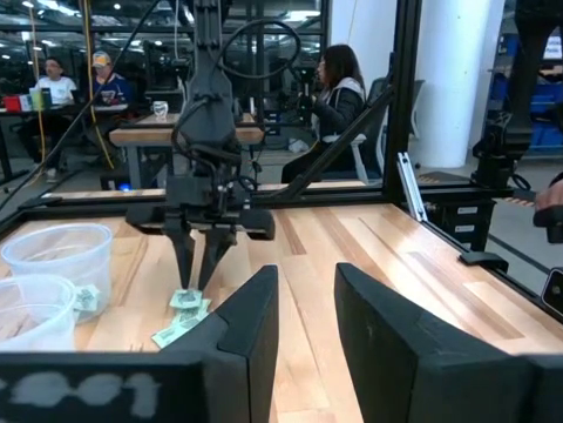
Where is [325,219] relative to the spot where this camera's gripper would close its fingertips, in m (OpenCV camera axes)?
(0.071, -0.006, 0.585)

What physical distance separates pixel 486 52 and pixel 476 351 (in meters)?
4.23

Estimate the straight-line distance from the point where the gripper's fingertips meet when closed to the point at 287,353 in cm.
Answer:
27.4

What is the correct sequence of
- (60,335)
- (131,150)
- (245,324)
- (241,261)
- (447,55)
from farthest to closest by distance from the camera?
(447,55) → (131,150) → (241,261) → (60,335) → (245,324)

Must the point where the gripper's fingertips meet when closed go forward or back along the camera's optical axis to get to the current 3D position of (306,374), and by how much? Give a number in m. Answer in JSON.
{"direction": "forward", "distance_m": 0.222}

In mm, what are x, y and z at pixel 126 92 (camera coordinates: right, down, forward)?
(-1388, -1061, 3359)

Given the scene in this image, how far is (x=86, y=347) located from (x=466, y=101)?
375.6 centimetres

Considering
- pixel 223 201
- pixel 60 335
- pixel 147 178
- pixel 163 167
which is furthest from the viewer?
pixel 163 167

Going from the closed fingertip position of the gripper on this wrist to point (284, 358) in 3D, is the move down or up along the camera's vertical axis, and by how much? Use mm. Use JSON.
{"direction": "down", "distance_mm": 117}

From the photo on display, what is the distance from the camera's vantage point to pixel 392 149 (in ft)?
2.42

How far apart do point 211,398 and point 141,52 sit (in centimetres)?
407.5

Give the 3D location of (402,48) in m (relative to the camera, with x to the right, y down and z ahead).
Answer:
(0.207, -0.278, 0.652)

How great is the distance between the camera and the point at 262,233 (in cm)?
47.6

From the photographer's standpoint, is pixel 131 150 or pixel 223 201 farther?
pixel 131 150

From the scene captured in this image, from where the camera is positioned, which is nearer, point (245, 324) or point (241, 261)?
point (245, 324)

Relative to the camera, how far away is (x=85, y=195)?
31.85 inches

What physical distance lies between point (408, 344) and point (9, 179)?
438.9 cm

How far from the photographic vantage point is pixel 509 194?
0.81 m

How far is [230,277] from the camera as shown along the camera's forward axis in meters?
0.49

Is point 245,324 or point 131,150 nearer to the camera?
point 245,324

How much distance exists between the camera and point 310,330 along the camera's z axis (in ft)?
1.28

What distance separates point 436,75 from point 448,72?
0.322 feet

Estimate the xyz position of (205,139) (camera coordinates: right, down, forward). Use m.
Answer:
(-0.085, -0.081, 0.426)

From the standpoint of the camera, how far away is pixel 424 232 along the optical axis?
638 mm

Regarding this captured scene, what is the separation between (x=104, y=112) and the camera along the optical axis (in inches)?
128.68

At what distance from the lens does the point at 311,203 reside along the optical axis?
0.76m
